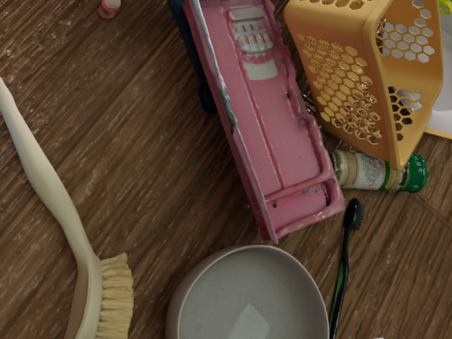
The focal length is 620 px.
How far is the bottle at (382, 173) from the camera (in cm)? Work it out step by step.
Opposite edges: (334, 168), (428, 172)
Real size: about 9.4 cm
Apparent size = sqrt((428 - 334)^2 + (172 - 168)^2) = 94 px
Distance = focal length * real size / apparent size = 620 * 9.4 / 94 = 62.0 cm
